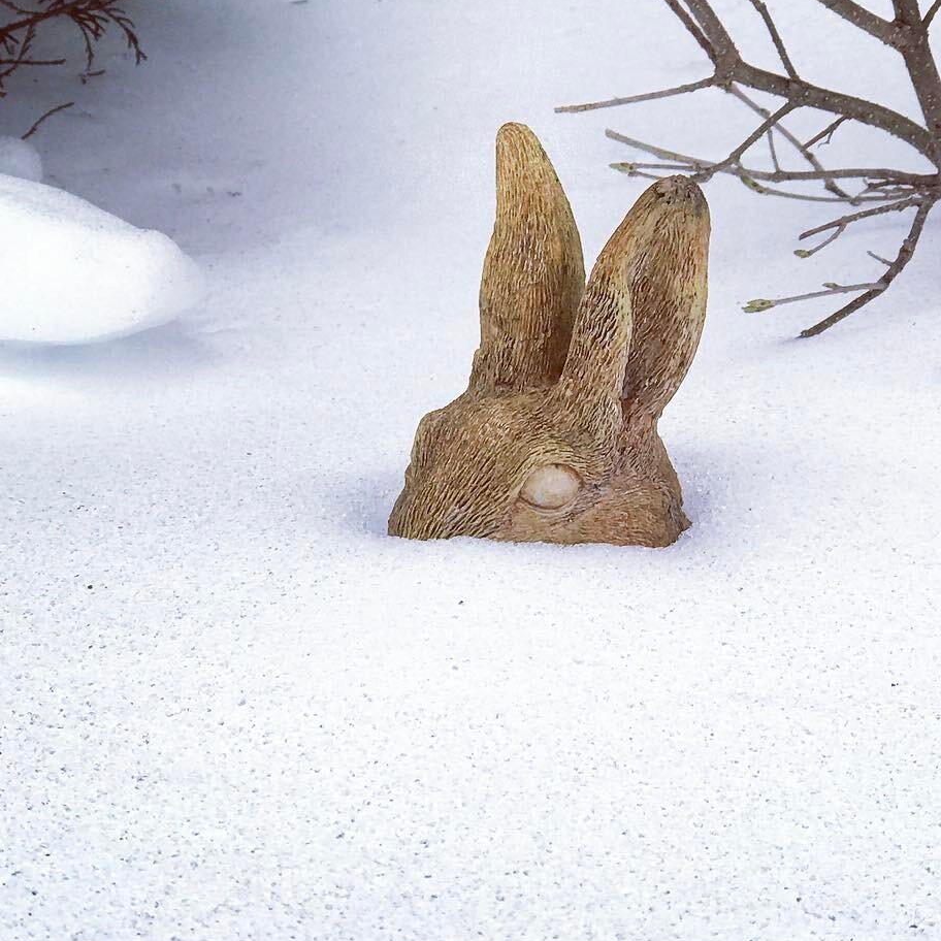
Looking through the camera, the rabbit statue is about 103.3 centimeters away.
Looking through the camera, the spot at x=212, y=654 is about 90.3 centimeters away.
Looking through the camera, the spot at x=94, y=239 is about 139.0 centimeters away.
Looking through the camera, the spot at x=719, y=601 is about 96.2 centimeters away.
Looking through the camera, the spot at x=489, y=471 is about 102.3 centimeters away.
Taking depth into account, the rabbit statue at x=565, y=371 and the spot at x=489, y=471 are 6.6 centimeters apart.
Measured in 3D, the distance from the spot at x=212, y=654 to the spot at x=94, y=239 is 57.1 centimeters.
